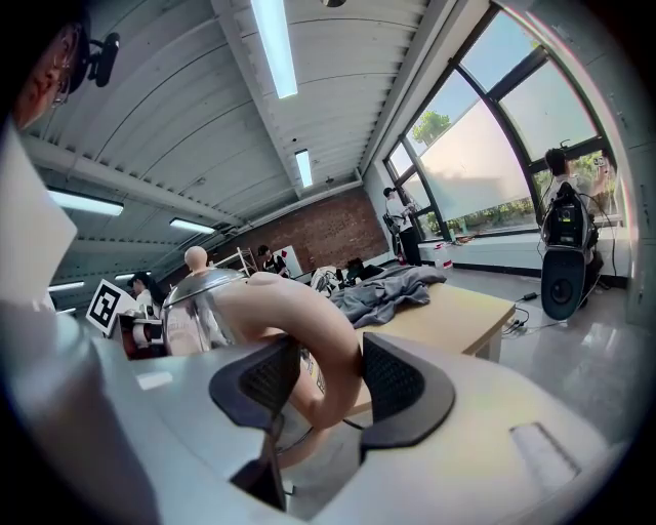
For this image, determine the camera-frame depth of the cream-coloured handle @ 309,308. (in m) About 0.09 m
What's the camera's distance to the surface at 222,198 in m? About 2.68 m
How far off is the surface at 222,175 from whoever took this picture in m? About 2.09 m
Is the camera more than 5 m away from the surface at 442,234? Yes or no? No
